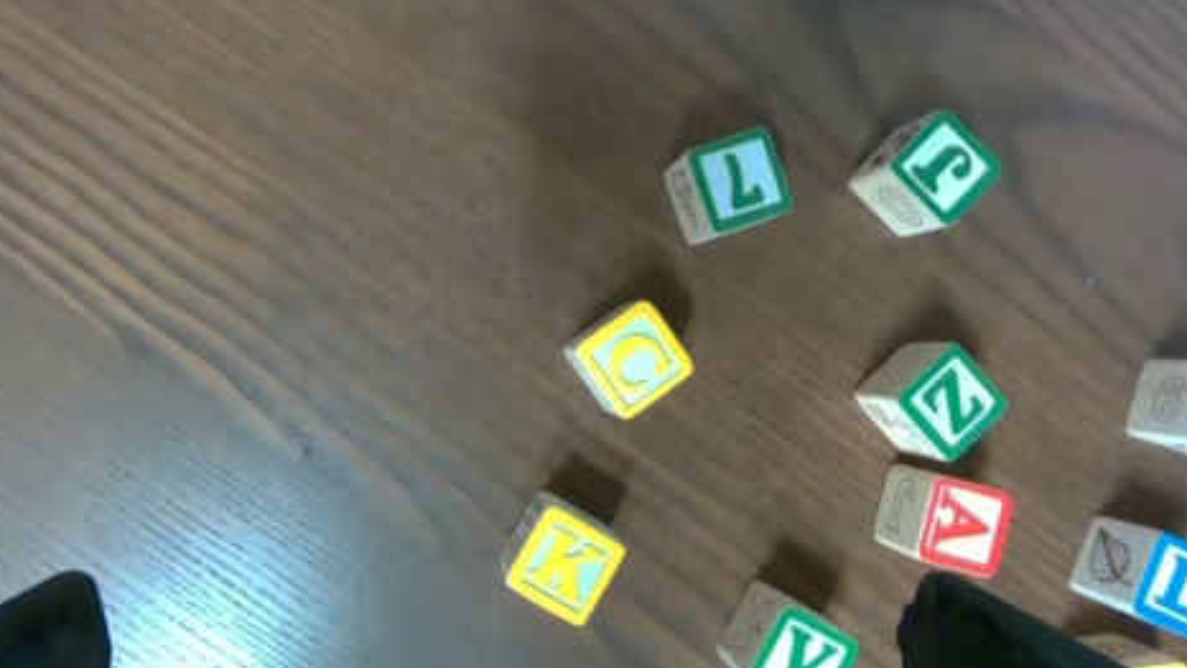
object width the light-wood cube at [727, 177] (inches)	1.5
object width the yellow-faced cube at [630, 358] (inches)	1.3
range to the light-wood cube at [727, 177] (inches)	11.0
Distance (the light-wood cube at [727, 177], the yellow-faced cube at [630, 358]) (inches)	2.7
